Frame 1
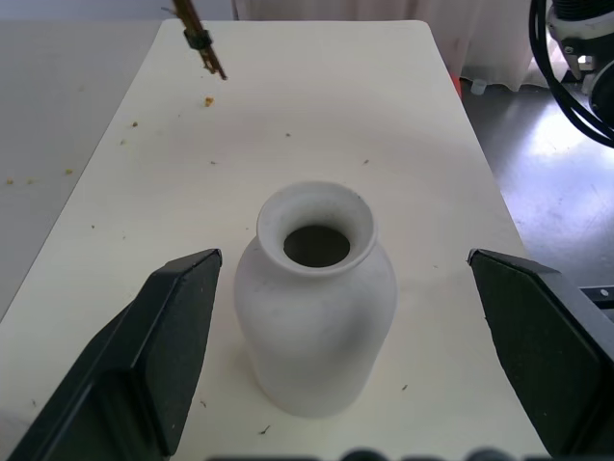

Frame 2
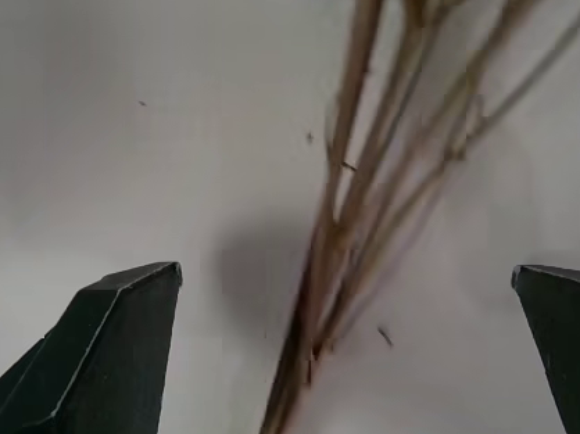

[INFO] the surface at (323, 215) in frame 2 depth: 113mm
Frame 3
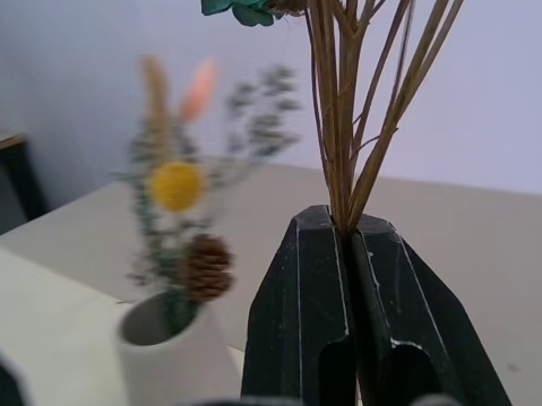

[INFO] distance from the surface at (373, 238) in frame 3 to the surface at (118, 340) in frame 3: 235mm
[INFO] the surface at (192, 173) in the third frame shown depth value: 229mm
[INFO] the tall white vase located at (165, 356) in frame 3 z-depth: 260mm
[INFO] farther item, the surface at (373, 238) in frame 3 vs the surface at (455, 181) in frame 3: The surface at (455, 181) in frame 3
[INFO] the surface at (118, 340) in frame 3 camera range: 272mm
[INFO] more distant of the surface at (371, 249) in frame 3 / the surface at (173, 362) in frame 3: The surface at (173, 362) in frame 3
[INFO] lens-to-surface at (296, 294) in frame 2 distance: 118mm
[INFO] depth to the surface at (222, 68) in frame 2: 122mm
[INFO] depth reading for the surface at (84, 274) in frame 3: 632mm
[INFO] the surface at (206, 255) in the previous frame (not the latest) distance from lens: 122mm
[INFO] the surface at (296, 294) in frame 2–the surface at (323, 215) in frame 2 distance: 19mm
